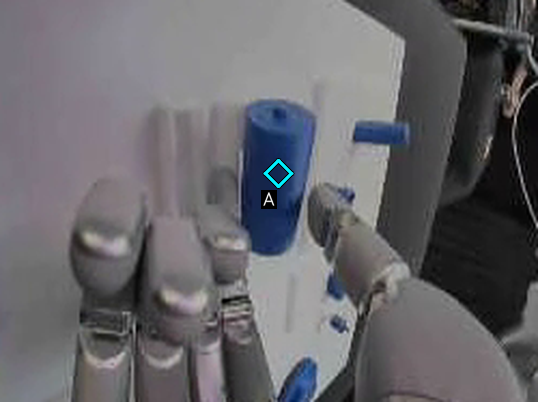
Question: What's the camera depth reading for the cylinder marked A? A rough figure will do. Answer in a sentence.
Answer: Looking through the camera, the cylinder marked A is about 13 centimeters away.

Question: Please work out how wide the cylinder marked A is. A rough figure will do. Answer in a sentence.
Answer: Edge to edge, the cylinder marked A spans 3 centimeters.

